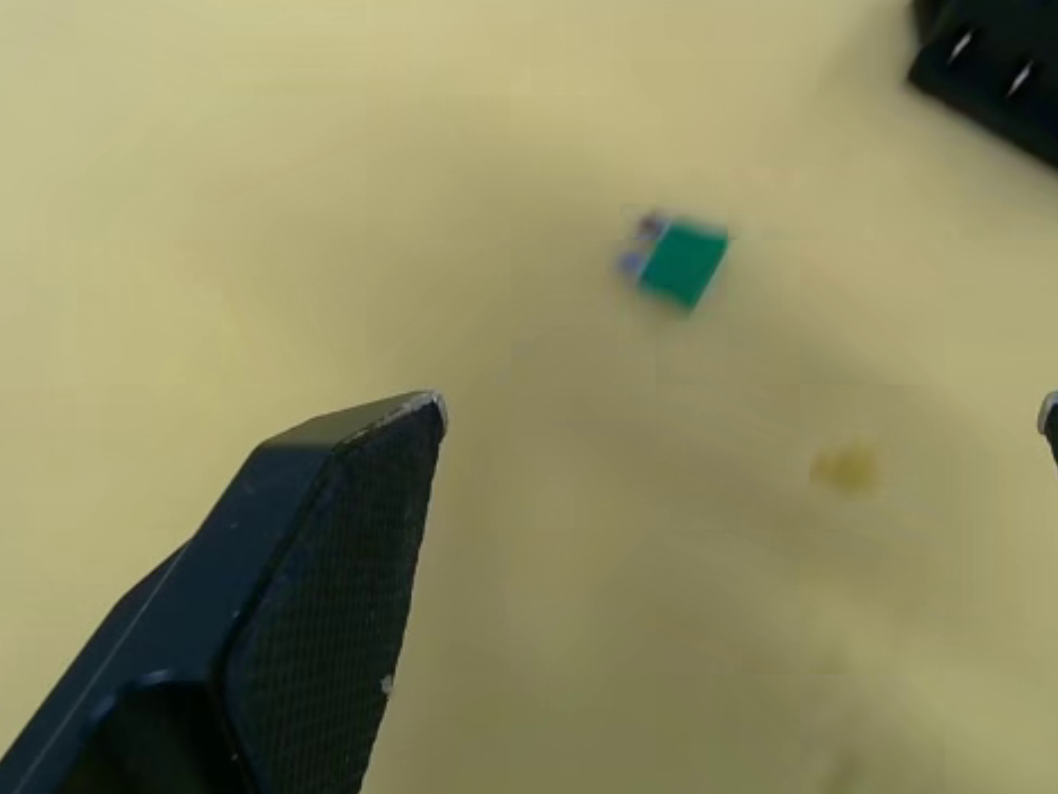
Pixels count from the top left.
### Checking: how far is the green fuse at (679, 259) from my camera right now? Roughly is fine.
About 17 cm.

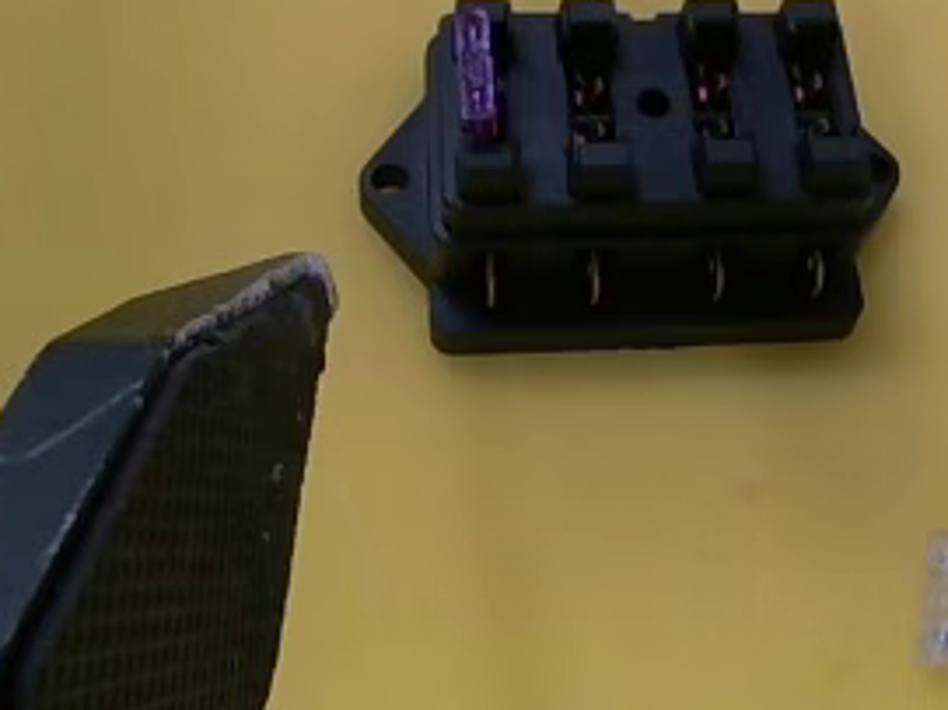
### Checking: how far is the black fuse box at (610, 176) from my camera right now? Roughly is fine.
About 19 cm.

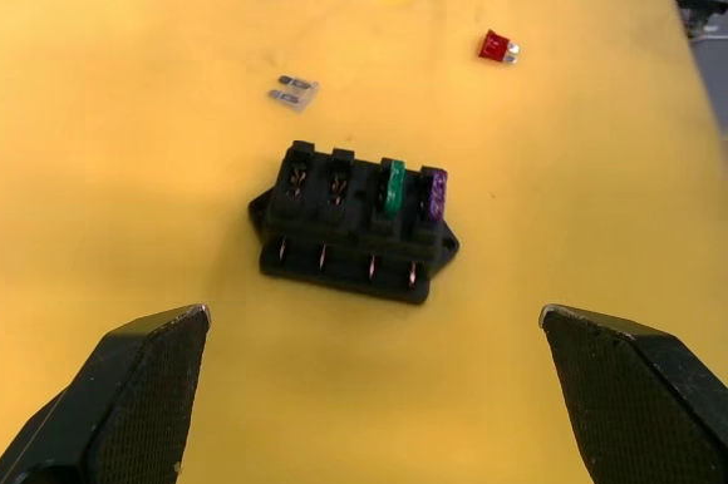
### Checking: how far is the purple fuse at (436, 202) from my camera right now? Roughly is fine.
About 17 cm.

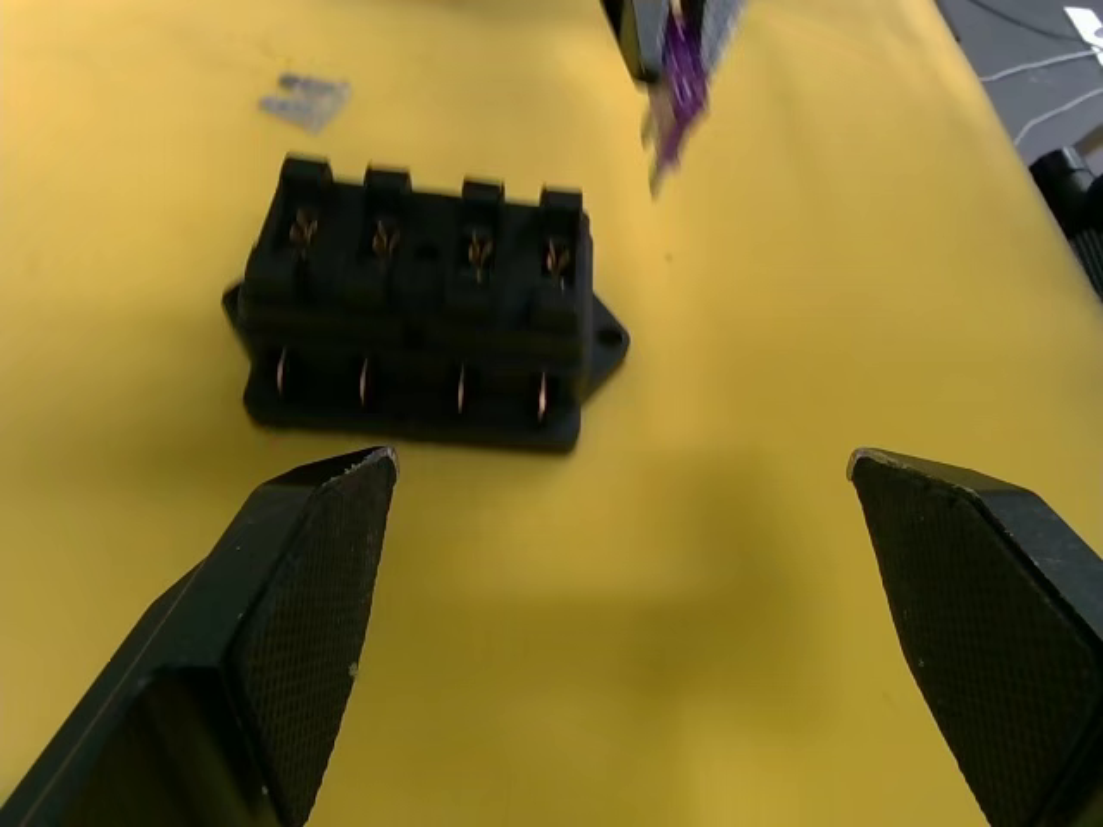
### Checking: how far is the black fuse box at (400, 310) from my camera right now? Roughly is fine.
About 12 cm.

